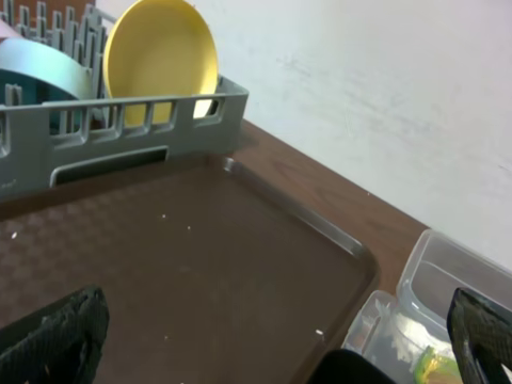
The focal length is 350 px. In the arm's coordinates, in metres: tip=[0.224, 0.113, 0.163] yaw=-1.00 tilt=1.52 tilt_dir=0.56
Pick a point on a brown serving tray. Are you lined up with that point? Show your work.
Brown serving tray: at (237, 281)
Where the gripper would land if lowered straight down: below the image
Error right in the image ≈ 0.009 m
Error up in the image ≈ 0.190 m
Image right, in the arm's axes = (cos(yaw), sin(yaw)) = (cos(-1.00), sin(-1.00)) = (0.540, -0.841)
Image up, in the arm's axes = (-sin(yaw), cos(yaw)) = (0.841, 0.540)
Move = error right × image right + error up × image up = 0.009 × (0.540, -0.841) + 0.190 × (0.841, 0.540) = (0.165, 0.095) m
Goal = tip + move = (0.224, 0.113) + (0.165, 0.095) = (0.389, 0.208) m
Distance to move = √(0.165² + 0.095²) = 0.190 m
Lined up (within 0.02 m)? 0.190 ≥ 0.02, so no
